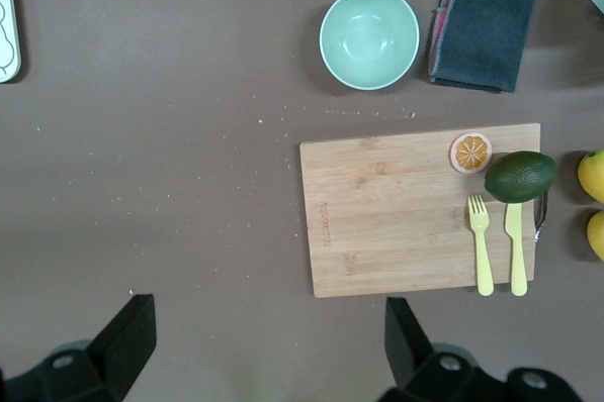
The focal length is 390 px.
- How far laterally do the gripper fingers have to travel to be aligned with the cutting board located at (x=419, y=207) (cm)? Answer in JSON. Positive means right.
- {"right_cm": 18.3}
- what's the forward distance to the cutting board from the fingertips along the gripper's pointing direction
In cm, please. Answer in JSON.
- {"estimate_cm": 38.3}
